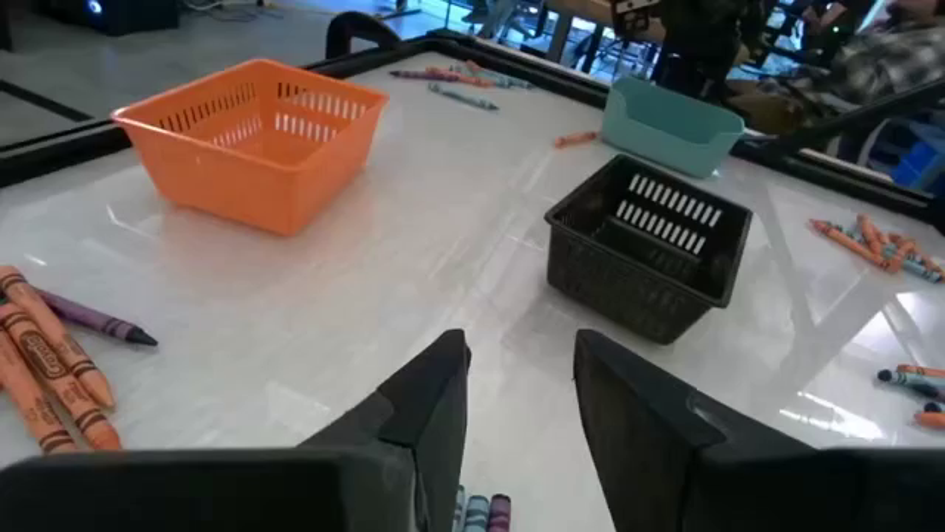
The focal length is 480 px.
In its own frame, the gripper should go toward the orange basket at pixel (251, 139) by 19 centimetres left and 2 centimetres up.
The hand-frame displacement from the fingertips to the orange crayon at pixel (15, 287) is 21 centimetres left, 2 centimetres down and 10 centimetres forward.
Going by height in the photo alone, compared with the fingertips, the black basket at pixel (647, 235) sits higher.
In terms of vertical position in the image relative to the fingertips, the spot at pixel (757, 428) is further down.
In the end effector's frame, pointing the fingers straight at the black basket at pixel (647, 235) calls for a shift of 13 centimetres right and 5 centimetres down.
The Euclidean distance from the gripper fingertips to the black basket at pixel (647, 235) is 32 centimetres.
